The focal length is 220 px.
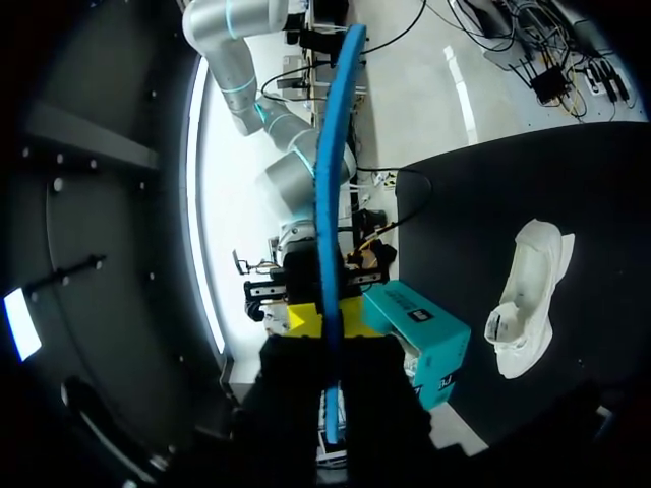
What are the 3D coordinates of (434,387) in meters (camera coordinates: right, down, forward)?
(0.264, 0.373, 0.395)

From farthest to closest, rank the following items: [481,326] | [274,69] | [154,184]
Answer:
[274,69], [154,184], [481,326]

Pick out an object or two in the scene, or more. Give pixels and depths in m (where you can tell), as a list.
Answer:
- insole (332, 202): 0.076 m
- shoe (529, 295)

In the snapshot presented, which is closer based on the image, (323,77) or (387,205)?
(387,205)

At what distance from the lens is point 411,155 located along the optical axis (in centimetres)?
179.3

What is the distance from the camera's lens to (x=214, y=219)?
2.963 m

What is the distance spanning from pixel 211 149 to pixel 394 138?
265.3 centimetres

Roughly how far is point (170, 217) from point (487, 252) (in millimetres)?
3456

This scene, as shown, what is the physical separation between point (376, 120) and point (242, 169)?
2.028 meters

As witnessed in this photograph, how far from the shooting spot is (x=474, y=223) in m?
0.387

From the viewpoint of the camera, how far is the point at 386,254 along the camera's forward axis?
2.495 meters

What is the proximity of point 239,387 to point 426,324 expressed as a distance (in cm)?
340.0

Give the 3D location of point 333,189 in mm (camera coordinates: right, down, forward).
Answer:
(1, -18, 75)

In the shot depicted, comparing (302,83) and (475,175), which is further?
(302,83)

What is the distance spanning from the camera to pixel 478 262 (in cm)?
38.2

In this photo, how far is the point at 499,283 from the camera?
1.050 feet

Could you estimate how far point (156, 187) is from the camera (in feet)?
7.784

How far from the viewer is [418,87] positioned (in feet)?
4.628
